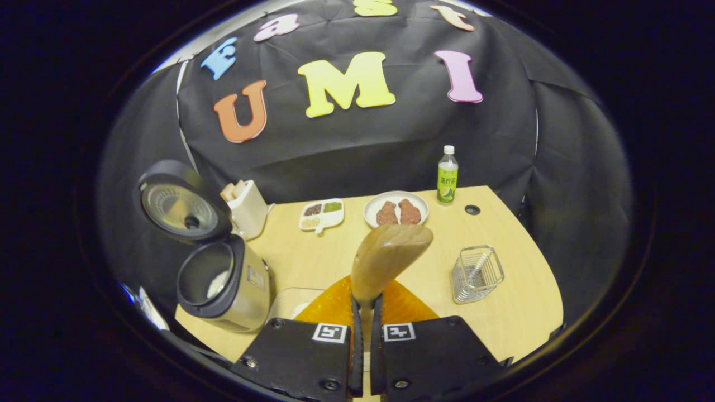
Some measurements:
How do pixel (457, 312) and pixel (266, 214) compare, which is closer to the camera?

pixel (457, 312)

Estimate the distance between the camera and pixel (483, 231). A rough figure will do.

422 mm

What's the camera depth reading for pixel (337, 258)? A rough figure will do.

457 mm

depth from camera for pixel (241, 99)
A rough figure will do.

537 mm

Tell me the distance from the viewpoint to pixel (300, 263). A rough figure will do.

457 mm

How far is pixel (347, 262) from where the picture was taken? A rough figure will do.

439 mm

